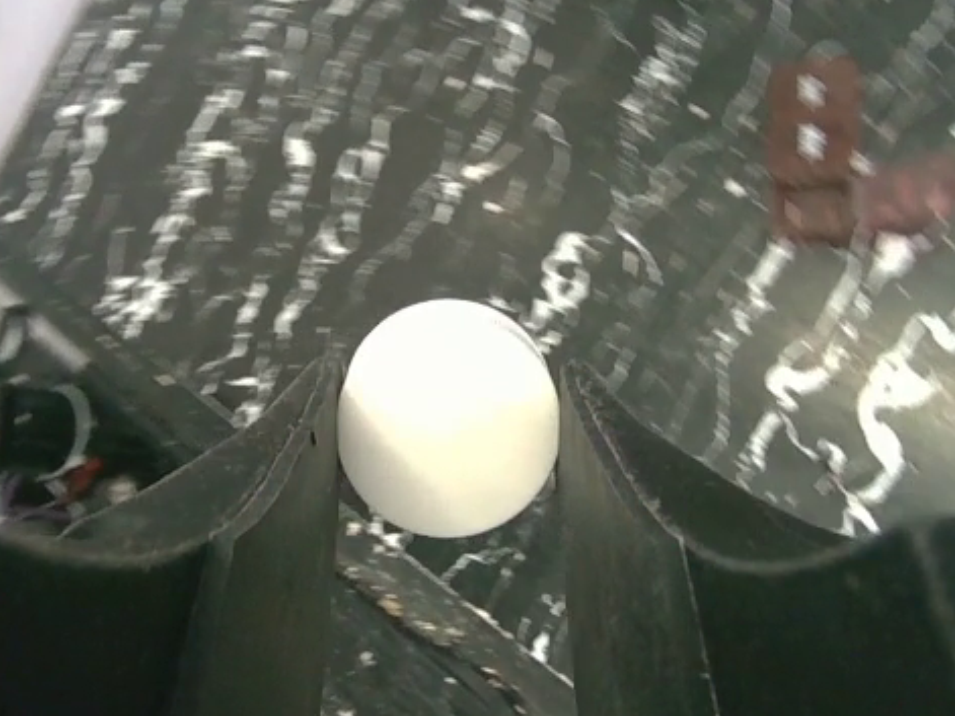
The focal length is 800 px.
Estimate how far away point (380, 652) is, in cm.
43.7
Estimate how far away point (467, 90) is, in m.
0.498
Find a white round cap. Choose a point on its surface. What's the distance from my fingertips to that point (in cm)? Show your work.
Where the fingertips would meet: pixel (453, 381), depth ≈ 14.9 cm
White round cap: pixel (449, 408), depth ≈ 13.2 cm
Ahead = object depth - fingertip depth = 13.2 - 14.9 = -1.7 cm
Right of the fingertips ≈ -0.1 cm
Down from the fingertips ≈ 0.2 cm
Total distance = √(ahead² + right² + down²) = √((-1.7)² + (-0.1)² + 0.2²) = 1.7 cm
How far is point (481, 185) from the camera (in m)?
0.477
